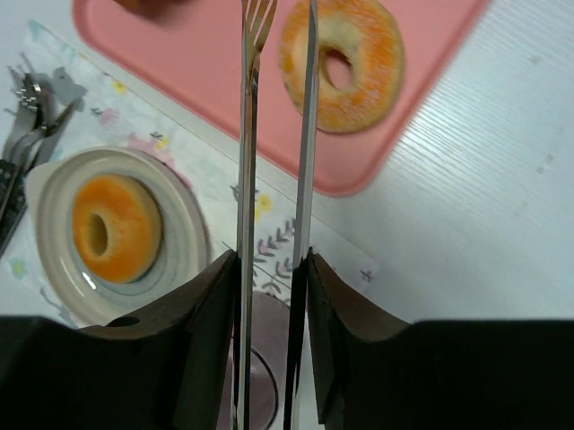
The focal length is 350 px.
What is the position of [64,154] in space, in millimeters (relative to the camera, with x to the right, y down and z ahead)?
(-225, -66, 350)

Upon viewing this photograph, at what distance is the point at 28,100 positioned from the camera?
0.333 metres

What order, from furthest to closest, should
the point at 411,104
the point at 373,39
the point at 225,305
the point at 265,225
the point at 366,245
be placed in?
the point at 265,225, the point at 366,245, the point at 411,104, the point at 373,39, the point at 225,305

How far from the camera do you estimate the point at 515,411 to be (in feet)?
0.096

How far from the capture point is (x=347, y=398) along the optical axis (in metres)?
0.062

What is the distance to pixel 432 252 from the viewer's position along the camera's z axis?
272mm

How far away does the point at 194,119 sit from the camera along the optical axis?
0.308 m

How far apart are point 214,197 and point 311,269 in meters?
0.208

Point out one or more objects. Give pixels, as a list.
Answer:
- paler ring (344, 64)

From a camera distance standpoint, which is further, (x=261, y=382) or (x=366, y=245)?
(x=261, y=382)

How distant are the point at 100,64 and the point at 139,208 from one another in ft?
0.485

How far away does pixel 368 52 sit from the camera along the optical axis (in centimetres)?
22.6

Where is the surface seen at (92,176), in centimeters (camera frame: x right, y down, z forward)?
(-18.7, -4.2, 33.6)

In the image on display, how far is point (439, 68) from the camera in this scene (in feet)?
0.809

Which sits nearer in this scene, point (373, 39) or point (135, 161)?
point (373, 39)

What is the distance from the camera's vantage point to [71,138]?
345 mm

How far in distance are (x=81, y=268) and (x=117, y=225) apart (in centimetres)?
11.0

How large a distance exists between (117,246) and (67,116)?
152 millimetres
